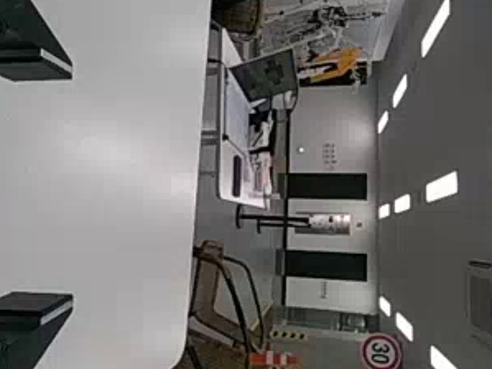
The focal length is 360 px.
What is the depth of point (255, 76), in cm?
133.0
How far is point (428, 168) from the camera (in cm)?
559.6
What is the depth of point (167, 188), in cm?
54.3
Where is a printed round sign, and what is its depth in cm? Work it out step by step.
Pixel: (380, 353)
Endpoints: (362, 354), (400, 354)
Span in pixels = 400 - 362 = 38 px
True span ≈ 44.2 cm
Depth = focal length · true span / span in pixels = 360 · 44.2 / 38 = 418.7 cm
